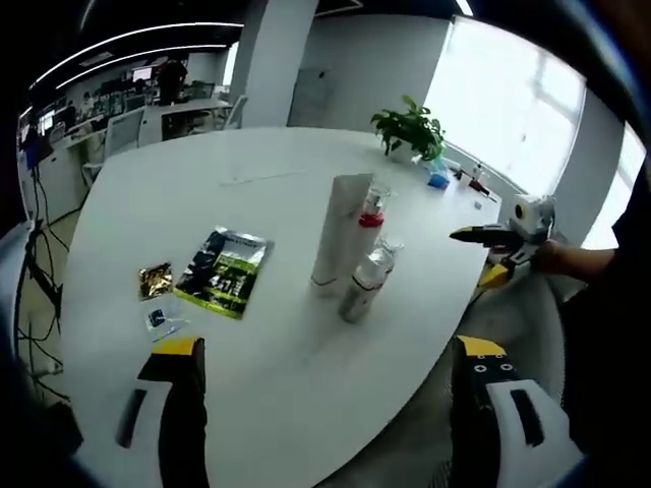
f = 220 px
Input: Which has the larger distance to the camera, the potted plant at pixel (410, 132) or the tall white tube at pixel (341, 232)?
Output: the potted plant
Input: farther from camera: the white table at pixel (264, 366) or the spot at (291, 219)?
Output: the spot at (291, 219)
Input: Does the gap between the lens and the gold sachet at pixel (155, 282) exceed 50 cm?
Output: nope
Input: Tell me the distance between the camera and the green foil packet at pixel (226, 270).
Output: 29.8 cm
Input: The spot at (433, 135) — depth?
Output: 85.0 cm
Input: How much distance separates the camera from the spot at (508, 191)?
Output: 163.2 cm
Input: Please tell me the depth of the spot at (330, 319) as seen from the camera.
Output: 28.4 cm
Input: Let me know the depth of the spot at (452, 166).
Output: 140.7 cm
